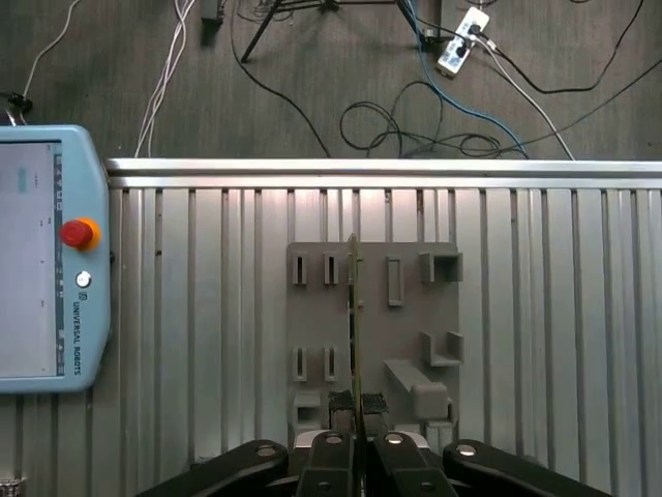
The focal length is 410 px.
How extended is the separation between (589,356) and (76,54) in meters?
1.644

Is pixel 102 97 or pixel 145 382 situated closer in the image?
pixel 145 382

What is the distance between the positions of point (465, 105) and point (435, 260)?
1.078 meters

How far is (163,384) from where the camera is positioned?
48.3cm

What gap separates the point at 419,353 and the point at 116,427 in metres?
0.369

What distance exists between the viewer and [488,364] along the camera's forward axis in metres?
0.502

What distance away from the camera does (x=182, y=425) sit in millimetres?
482

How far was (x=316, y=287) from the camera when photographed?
1.603ft

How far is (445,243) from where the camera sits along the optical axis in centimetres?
50.1

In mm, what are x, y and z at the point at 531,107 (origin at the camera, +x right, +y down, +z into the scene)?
(691, -504, 1390)

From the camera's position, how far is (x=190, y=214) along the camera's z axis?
1.633 feet

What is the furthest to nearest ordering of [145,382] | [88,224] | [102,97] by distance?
[102,97]
[145,382]
[88,224]

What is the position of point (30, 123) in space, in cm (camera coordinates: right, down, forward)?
(-98.2, -43.0, 133.1)

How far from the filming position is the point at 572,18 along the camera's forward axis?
1415 millimetres

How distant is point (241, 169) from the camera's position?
49.8 cm

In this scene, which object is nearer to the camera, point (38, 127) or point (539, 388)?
point (38, 127)

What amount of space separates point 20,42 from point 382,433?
1777 mm

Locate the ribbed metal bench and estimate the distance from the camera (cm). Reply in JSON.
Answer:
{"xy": [548, 311], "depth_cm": 51.0}
